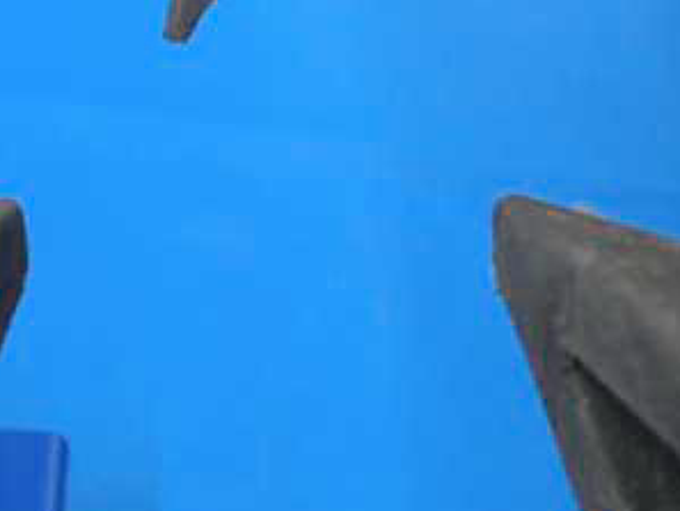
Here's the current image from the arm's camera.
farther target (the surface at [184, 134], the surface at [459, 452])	surface at [184, 134]
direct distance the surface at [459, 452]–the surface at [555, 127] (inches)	7.6
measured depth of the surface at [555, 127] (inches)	25.6
